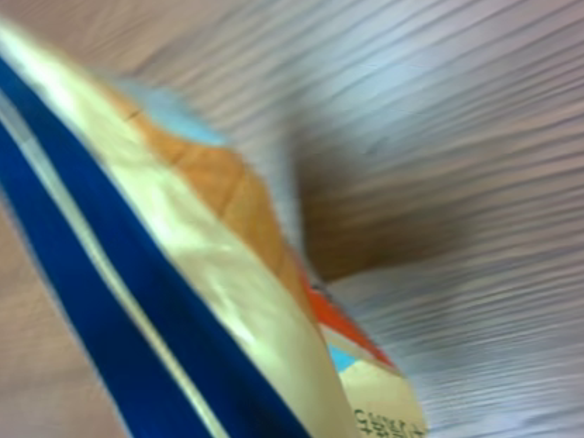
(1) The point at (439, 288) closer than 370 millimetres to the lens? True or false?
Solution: true
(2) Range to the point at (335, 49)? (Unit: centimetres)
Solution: Maybe 26.6 centimetres.
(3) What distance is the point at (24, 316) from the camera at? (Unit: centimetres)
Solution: Looks like 35.1 centimetres.
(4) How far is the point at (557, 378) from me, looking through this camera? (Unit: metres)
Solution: I'd say 0.273 metres.
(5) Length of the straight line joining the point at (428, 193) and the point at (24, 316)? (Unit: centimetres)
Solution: The distance is about 32.2 centimetres.
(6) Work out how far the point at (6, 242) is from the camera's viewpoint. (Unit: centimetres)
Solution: Somewhere near 34.2 centimetres.
